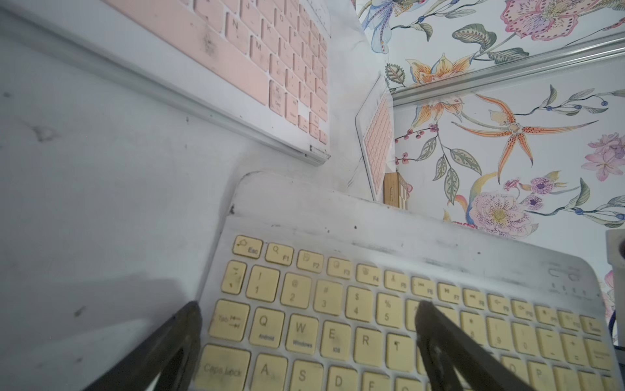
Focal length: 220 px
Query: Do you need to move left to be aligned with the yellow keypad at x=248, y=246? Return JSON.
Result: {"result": true}
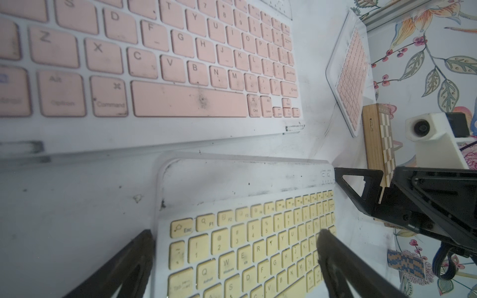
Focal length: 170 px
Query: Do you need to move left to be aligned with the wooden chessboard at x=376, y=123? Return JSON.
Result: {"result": false}
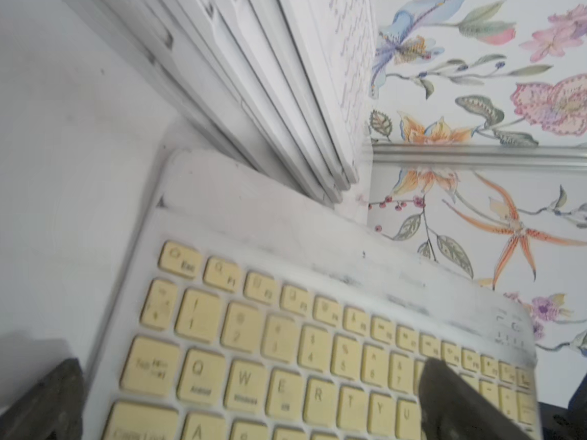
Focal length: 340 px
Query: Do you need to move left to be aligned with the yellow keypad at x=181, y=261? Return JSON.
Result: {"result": true}
